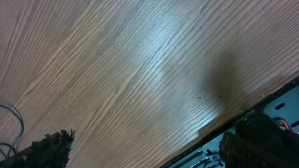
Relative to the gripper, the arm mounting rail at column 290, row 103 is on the right.
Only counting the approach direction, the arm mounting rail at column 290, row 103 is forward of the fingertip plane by 5.7 inches.
